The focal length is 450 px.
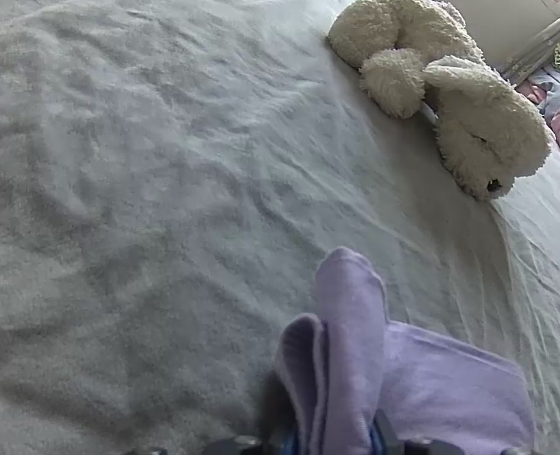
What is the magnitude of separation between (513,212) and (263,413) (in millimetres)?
442

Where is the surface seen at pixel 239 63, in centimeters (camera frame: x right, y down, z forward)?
(-3.1, -12.1, 31.3)

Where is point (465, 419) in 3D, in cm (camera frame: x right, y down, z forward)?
(8.2, 8.3, 17.2)

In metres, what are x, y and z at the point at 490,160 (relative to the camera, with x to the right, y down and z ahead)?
(0.201, -0.072, 0.400)

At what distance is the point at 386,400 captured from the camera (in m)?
0.16

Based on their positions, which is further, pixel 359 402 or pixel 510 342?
pixel 510 342

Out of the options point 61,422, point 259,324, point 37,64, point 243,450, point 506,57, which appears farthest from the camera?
point 506,57

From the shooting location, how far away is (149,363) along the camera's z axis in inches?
5.47

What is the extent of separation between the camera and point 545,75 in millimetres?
1834

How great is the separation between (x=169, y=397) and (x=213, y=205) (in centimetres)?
9.3

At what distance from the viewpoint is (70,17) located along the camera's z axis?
0.807 feet

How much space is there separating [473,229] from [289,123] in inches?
7.39

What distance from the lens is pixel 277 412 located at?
0.15m

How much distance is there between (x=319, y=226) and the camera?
238mm

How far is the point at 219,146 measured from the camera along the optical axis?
233 mm

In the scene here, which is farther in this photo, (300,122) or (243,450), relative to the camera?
(300,122)

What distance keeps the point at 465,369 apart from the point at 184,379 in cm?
13.3

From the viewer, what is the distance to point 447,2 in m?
2.05

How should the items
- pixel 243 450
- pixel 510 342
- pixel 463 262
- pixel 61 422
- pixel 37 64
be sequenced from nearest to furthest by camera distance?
1. pixel 243 450
2. pixel 61 422
3. pixel 37 64
4. pixel 510 342
5. pixel 463 262

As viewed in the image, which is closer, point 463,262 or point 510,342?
point 510,342

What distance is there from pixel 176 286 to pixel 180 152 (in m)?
0.08

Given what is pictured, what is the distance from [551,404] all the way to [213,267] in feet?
0.89

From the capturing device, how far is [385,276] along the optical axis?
244mm
